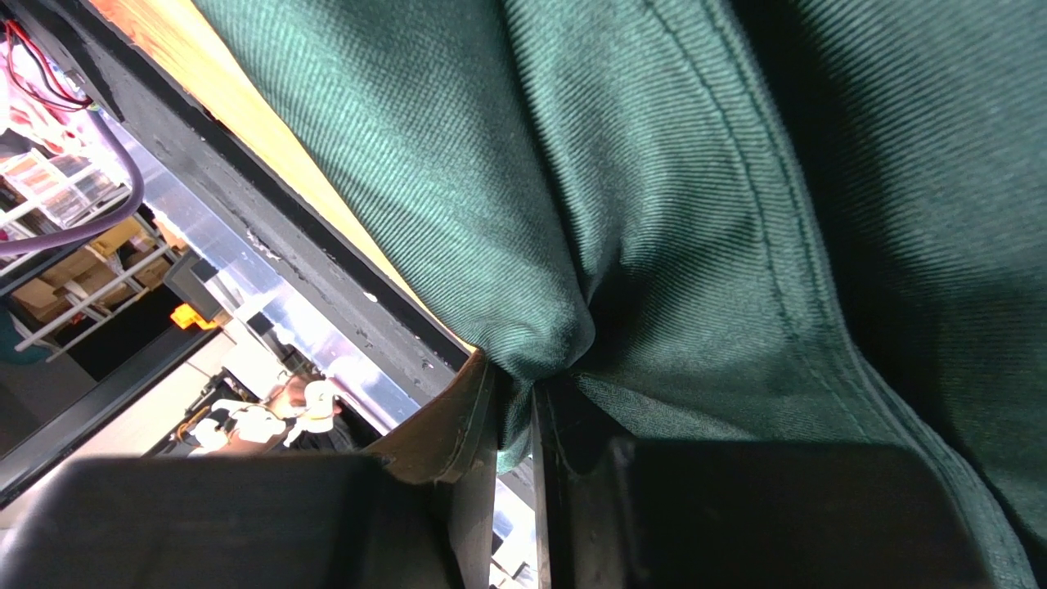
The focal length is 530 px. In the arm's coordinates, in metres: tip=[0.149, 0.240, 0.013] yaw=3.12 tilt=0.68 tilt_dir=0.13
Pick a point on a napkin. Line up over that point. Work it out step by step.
Napkin: pixel (688, 184)
Going straight down, the gripper lands at: (514, 353)
Gap right in the picture ≈ 0.031 m
Gap up in the picture ≈ 0.082 m
Picture right, in the arm's axes = (cos(yaw), sin(yaw)) = (cos(3.12), sin(3.12)) = (-1.000, 0.022)
Picture up, in the arm's axes = (-sin(yaw), cos(yaw)) = (-0.022, -1.000)
Move = gap right * picture right + gap up * picture up = 0.031 * (-1.000, 0.022) + 0.082 * (-0.022, -1.000) = (-0.033, -0.081) m
Target = tip + move = (0.149, 0.240) + (-0.033, -0.081) = (0.116, 0.159) m
Distance to move = sqrt((-0.033)^2 + (-0.081)^2) = 0.087 m
Lined up before the move (within 0.02 m)? 0.087 >= 0.02, so no
